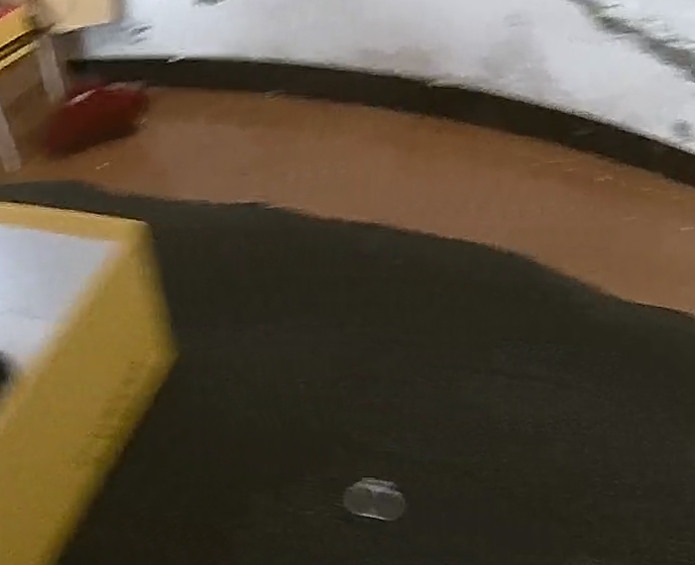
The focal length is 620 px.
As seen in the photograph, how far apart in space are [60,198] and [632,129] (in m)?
1.438

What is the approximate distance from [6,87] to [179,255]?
1124mm

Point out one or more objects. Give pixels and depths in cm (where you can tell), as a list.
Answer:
- silver ring [375, 500]
- dark patterned table cover [403, 364]: 40.1 cm
- wooden floor [504, 162]: 148.2 cm
- yellow-rimmed white box [101, 405]: 31.2 cm

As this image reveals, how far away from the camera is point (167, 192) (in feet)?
4.311

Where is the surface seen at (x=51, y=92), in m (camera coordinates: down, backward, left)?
(-0.531, -1.436, 0.728)

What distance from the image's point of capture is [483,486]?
33.9 cm

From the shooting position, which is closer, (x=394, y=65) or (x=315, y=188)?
(x=315, y=188)

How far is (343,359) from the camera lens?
40.0 centimetres

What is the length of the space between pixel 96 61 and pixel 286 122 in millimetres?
627

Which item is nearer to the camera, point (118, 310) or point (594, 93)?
point (118, 310)

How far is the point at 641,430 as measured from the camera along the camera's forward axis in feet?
1.242

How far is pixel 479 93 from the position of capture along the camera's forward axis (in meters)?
1.531

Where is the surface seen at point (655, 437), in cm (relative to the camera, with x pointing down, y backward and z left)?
(9.0, -37.6, -21.4)

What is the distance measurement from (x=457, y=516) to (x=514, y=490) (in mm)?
41

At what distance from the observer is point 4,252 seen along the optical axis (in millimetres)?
356

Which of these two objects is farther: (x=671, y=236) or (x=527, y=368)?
(x=671, y=236)

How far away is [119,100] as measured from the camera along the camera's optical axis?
57.66 inches

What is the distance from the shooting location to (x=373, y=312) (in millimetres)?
433
